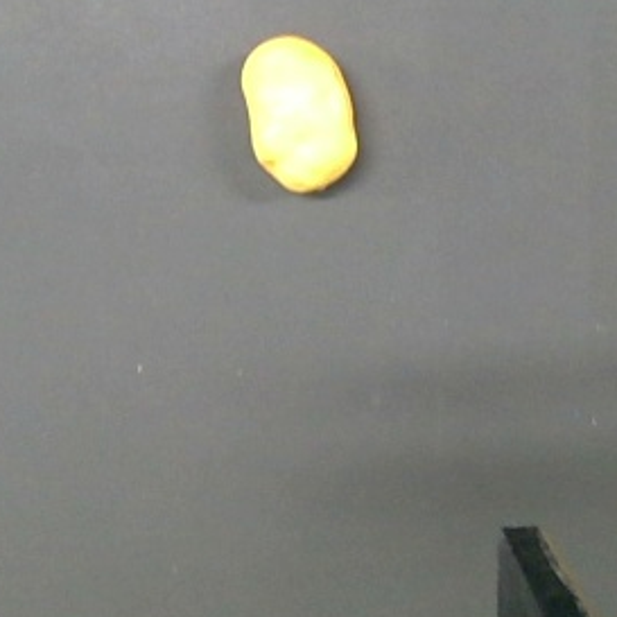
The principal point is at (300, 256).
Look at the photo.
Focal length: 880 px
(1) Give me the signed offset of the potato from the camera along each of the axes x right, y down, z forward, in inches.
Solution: (-0.1, -3.7, 20.2)
